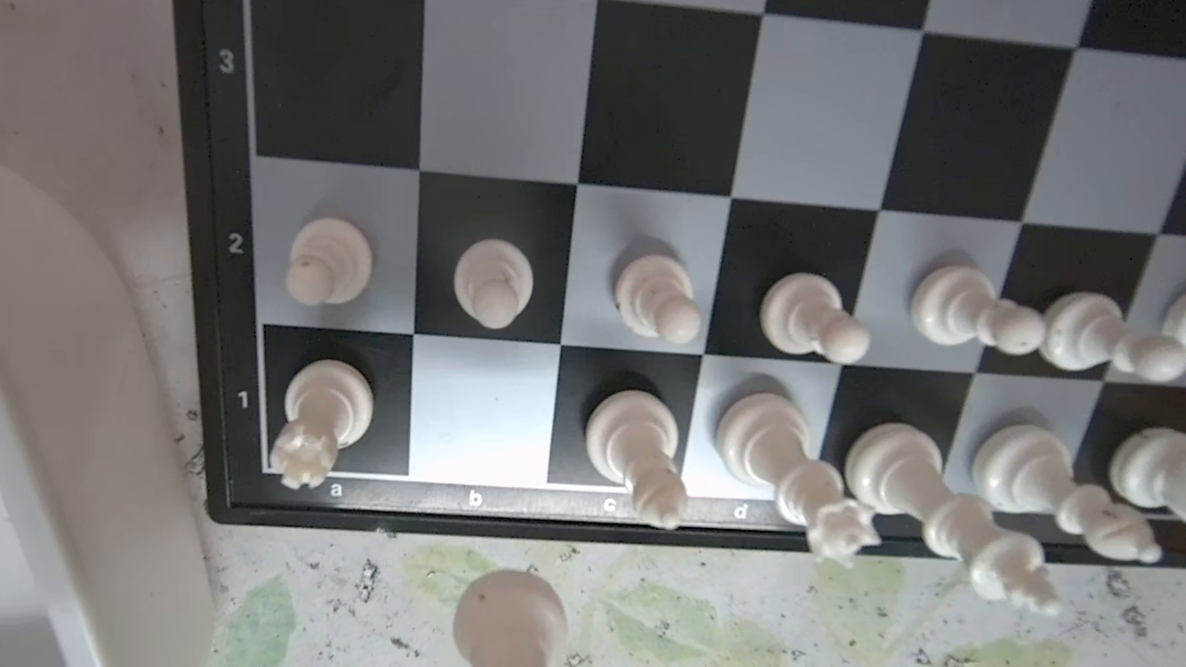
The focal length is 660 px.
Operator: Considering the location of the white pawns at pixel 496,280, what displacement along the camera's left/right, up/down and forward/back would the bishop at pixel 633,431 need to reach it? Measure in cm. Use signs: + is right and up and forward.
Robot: [-2.8, +2.9, -0.9]
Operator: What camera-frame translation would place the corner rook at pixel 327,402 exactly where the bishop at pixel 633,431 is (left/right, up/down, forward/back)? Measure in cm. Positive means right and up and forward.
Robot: [+6.3, -0.6, +0.3]
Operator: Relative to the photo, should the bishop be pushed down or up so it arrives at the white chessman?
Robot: down
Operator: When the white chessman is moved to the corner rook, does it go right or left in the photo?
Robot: left
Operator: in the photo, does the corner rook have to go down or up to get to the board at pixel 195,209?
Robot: up
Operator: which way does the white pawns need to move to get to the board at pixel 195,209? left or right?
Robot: left
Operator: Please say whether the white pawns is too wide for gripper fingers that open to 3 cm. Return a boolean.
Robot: False
